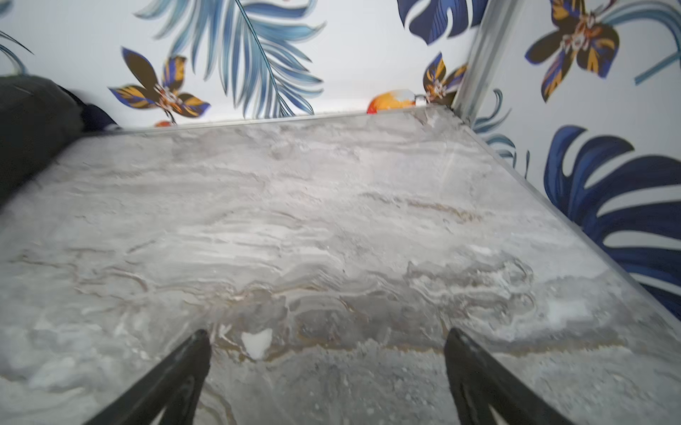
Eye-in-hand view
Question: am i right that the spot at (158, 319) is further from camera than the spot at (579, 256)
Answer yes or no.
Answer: no

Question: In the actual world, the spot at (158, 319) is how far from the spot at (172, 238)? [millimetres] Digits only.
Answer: 75

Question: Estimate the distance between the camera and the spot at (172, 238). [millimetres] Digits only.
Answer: 228

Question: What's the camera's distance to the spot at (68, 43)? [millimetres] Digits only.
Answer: 326

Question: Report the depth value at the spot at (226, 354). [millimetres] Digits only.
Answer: 161

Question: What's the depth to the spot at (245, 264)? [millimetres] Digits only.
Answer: 209

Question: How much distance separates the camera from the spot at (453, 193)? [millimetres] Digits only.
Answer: 268

